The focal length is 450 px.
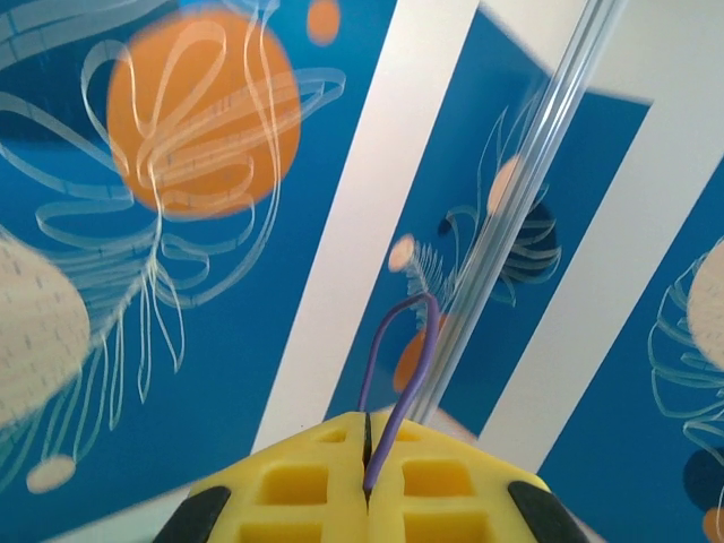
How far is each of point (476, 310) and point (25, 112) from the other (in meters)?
0.699

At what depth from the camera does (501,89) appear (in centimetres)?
59.9

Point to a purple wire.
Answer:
(429, 348)

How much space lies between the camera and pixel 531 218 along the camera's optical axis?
0.746 meters

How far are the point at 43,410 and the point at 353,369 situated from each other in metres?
0.394

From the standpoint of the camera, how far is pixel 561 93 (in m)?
0.692

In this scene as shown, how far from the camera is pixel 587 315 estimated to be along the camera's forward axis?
690 millimetres

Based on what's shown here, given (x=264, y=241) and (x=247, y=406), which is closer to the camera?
(x=264, y=241)

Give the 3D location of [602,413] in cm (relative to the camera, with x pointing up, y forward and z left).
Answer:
(-21.9, 67.7, -36.8)

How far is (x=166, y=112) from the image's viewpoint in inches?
12.48

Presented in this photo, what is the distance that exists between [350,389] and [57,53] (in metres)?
0.545

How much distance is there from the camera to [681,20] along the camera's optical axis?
608 mm

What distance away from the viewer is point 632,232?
2.130 feet

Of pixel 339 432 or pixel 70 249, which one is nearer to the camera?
pixel 339 432

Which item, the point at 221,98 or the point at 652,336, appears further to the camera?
the point at 652,336

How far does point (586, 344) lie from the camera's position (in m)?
0.692

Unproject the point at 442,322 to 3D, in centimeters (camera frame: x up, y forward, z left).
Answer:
(-9.5, 81.6, -14.7)

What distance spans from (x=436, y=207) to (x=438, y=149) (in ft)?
0.286
